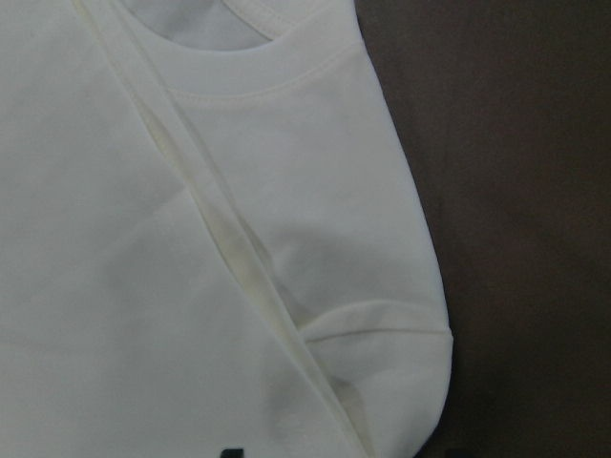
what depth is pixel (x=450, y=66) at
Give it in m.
0.169 m from the camera.
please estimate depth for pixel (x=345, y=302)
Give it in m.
I'd estimate 0.165 m.
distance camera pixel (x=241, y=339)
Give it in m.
Close to 0.171 m.
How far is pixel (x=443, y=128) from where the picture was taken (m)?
Roughly 0.166 m from the viewpoint.
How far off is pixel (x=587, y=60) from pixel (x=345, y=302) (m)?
Just about 0.124 m.
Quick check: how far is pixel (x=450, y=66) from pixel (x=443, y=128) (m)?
About 0.025 m, straight-line.
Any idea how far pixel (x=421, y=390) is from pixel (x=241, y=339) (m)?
approx 0.069 m
